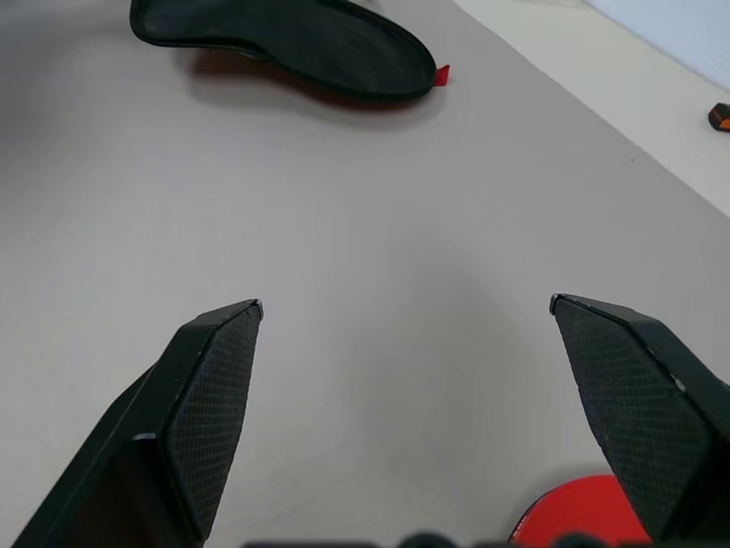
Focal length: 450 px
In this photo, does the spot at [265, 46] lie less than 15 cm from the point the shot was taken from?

no

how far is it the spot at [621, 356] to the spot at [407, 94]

34.1 cm

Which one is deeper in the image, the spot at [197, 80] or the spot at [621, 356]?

the spot at [197, 80]

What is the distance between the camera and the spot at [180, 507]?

6.4 cm

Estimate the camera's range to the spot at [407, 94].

37.6 cm

